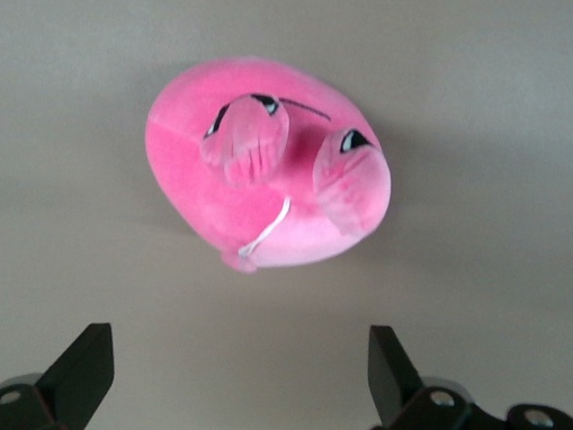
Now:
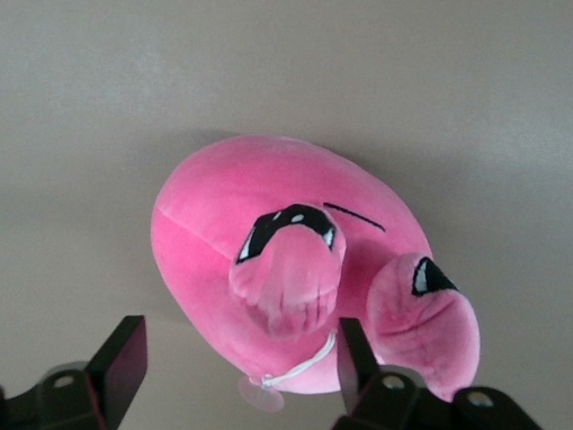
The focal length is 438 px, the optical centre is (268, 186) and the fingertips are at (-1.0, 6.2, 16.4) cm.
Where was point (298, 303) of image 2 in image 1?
[243, 149]
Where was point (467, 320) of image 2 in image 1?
[379, 165]
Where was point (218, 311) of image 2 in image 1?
[200, 193]
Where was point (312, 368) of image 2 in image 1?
[276, 231]
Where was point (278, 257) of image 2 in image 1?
[230, 119]
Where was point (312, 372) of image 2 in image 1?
[277, 235]
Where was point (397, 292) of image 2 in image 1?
[330, 153]
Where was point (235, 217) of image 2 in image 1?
[208, 113]
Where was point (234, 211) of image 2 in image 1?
[207, 109]
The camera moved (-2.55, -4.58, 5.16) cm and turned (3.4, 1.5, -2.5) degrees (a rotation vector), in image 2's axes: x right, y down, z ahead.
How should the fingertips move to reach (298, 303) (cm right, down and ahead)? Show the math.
Same point in image 1: (243, 149)
Lens distortion: small
Without the rotation = (243, 149) rotated by (-3.4, -1.5, 2.5) degrees = (233, 174)
Disparity in y = 174 - 303 = -129 px
Pixels from centre = 174 - 186 = -12 px
Depth = (focal length * move down - pixels from centre * move ahead) / disparity = (438 * (-4.58) - (-12) * 5.16) / (-129) = (-2006.04 - (-61.92)) / (-129) = -1944.12 / (-129) = 15.1 cm
Right of the camera = (x - centre x) * depth / focal length = (298 - 268) * 15.1 / 438 = 1.0 cm
Down from the camera = (y - centre y) * depth / focal length = (303 - 186) * 15.1 / 438 = 4.0 cm
Offset = (right, down, depth) - fingertips = (1.0, 4.0, 15.1) - (-1.0, 6.2, 16.4) = (2.0, -2.2, -1.3) cm
Would the fingertips close on that exact spot? no
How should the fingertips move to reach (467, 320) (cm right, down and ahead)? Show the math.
Same point in image 1: (379, 165)
Lens distortion: small
Without the rotation = (379, 165) rotated by (-3.4, -1.5, 2.5) degrees = (367, 196)
Disparity in y = 196 - 320 = -124 px
Pixels from centre = 196 - 186 = 10 px
Depth = (focal length * move down - pixels from centre * move ahead) / disparity = (438 * (-4.58) - 10 * 5.16) / (-124) = (-2006.04 - 51.6) / (-124) = -2057.64 / (-124) = 16.6 cm
Right of the camera = (x - centre x) * depth / focal length = (467 - 268) * 16.6 / 438 = 7.5 cm
Down from the camera = (y - centre y) * depth / focal length = (320 - 186) * 16.6 / 438 = 5.1 cm
Offset = (right, down, depth) - fingertips = (7.5, 5.1, 16.6) - (-1.0, 6.2, 16.4) = (8.5, -1.1, 0.2) cm
Would the fingertips close on that exact spot? no
